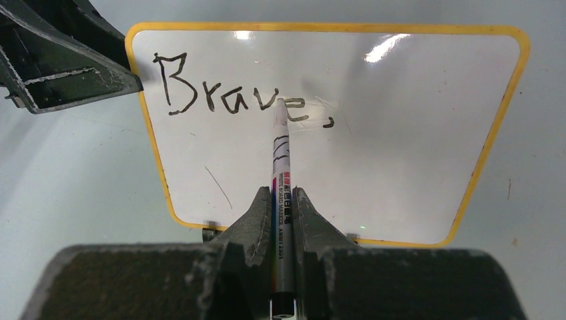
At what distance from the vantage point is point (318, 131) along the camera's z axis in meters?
0.24

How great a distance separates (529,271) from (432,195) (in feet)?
0.50

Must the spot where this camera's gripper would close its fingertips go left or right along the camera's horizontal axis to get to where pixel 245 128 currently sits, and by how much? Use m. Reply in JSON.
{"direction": "left", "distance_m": 0.033}

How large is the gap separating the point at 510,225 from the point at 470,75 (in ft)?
0.67

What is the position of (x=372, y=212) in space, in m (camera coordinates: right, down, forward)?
(0.083, 0.048, 0.272)

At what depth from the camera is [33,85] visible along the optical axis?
21.4 cm

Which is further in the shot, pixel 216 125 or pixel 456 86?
pixel 216 125

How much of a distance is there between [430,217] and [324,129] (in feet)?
0.43

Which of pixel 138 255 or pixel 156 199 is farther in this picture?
pixel 156 199

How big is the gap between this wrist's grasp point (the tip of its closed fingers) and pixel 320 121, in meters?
0.10

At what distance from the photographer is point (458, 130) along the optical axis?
0.22 m

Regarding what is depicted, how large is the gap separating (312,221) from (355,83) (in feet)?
0.49

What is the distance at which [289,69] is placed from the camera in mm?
216

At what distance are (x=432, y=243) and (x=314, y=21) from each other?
34.0 centimetres

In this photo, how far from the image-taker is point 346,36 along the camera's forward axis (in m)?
0.20

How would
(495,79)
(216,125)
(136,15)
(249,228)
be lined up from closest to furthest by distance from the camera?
(249,228) < (495,79) < (216,125) < (136,15)

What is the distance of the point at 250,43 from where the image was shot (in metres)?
0.21

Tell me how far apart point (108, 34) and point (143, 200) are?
20.0cm

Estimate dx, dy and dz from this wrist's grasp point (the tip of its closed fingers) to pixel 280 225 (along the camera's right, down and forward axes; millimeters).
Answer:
(-1, 4, -57)

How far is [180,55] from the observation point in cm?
22.2

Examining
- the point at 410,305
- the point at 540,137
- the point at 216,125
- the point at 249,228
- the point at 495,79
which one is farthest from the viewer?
the point at 540,137

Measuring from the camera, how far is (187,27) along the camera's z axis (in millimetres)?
212

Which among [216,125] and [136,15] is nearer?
[216,125]

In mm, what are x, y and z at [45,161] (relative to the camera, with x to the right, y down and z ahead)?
(-334, 0, 396)

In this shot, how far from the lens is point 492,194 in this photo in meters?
0.32

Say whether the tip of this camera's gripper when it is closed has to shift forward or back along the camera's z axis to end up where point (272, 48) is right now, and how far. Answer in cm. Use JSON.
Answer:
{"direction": "forward", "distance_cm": 6.0}

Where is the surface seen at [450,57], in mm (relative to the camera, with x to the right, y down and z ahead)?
(114, -72, 197)
